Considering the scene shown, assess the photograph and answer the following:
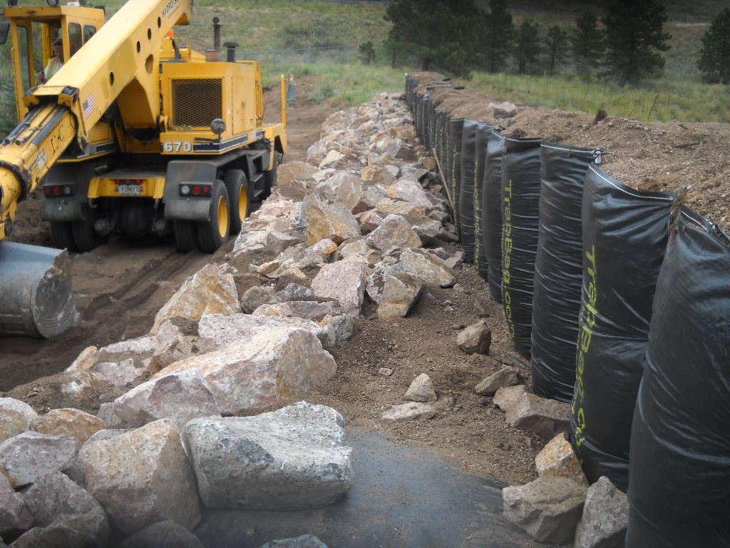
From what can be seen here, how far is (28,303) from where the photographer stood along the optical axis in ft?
18.3

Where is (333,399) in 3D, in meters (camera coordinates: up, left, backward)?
(-0.75, 0.19, -4.15)

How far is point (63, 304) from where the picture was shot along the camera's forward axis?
6051mm

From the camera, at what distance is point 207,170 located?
860 cm

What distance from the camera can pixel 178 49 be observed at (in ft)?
32.2

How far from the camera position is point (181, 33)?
40.7 m

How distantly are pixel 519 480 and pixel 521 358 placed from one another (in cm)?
150

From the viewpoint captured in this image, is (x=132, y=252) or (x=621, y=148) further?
(x=132, y=252)

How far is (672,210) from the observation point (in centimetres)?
233

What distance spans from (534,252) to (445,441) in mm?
1350

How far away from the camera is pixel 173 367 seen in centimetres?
416

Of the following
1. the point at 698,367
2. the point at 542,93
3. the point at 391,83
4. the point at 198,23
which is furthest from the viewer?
the point at 198,23

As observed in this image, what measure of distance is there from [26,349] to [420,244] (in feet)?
12.6

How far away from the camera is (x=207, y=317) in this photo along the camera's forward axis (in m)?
4.75

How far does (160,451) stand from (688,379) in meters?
1.97

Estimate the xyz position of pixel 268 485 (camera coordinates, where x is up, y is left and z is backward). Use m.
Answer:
(-0.83, 0.38, -2.74)

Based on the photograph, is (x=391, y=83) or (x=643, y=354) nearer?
(x=643, y=354)

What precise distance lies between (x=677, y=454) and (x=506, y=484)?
4.70ft

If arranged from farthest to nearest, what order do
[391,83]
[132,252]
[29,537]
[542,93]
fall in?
1. [391,83]
2. [542,93]
3. [132,252]
4. [29,537]

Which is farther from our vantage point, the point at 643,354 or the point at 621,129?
the point at 621,129

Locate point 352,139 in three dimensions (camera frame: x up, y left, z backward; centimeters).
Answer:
(292, 27, -1512)

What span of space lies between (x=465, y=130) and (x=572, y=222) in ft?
10.2

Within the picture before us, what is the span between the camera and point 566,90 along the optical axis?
76.1ft
